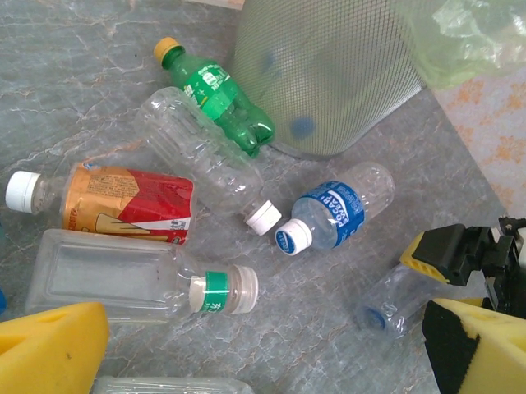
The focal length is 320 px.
Question: Which is safer from a crop that removes the top part of the photo, the green bottle @ (200,77) or the blue-labelled bottle @ (329,213)?
Answer: the blue-labelled bottle

Question: A horizontal scan of the image sees the green bottle @ (200,77) before the blue-labelled bottle @ (329,213). At which edge, right or left, does the scan finish?
Answer: right

Question: Which of the green bottle @ (200,77) or the blue-labelled bottle @ (329,213) would come nearer the other if slid rightward in the camera's view?
Answer: the green bottle

Question: Treating the image as a 2D array with row 0 at the bottom, is the blue-labelled bottle @ (329,213) in a lower-numbered row than the green bottle @ (200,77)?
Answer: yes

Question: Which direction, left or right, would you tug the yellow cap @ (167,43) to get it farther from the middle of the image?
Answer: left

